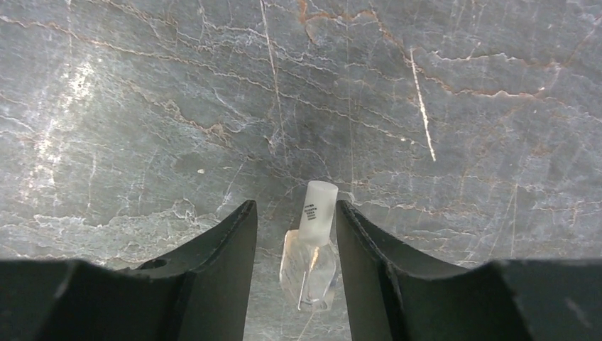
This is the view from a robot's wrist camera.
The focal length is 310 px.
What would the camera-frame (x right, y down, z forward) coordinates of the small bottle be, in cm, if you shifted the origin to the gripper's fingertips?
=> (0.6, 3.1, 0.9)
